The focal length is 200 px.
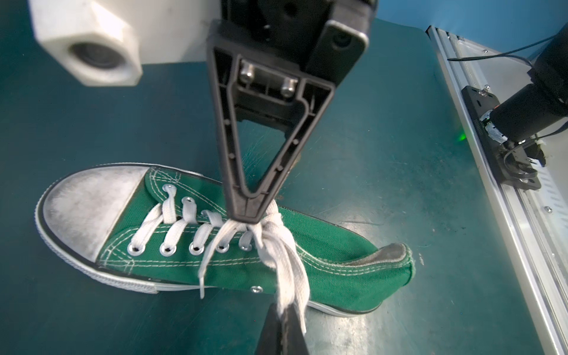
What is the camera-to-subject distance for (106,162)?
18.3 centimetres

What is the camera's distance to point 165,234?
0.13m

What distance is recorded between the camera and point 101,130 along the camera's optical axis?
19.5 cm

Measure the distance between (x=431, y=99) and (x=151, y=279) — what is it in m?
0.46

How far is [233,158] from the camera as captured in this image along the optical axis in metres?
0.10

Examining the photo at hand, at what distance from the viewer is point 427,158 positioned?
283 millimetres

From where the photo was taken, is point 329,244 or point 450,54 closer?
point 329,244

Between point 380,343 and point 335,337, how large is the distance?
42mm

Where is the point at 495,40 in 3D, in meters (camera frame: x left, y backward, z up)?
(-0.538, -0.497, 0.352)

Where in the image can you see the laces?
[285,261]

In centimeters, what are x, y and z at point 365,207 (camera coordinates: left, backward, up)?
(-9.7, -22.5, -1.7)

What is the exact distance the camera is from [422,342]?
0.588ft

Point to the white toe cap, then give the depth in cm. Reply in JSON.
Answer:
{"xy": [89, 203], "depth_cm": 13.1}

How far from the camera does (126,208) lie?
0.14 m

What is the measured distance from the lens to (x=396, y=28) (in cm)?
43.7

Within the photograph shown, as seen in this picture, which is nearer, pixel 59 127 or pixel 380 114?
pixel 59 127

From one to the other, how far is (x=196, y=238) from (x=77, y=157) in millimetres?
148

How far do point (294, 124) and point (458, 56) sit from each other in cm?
56.5

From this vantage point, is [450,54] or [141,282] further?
[450,54]
